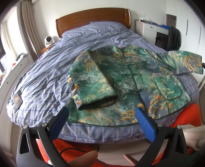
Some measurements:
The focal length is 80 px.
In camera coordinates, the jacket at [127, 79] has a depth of 33 centimeters.
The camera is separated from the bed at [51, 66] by 50 centimeters.
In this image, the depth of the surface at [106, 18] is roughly 132 centimeters.
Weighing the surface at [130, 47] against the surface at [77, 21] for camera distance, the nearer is the surface at [130, 47].
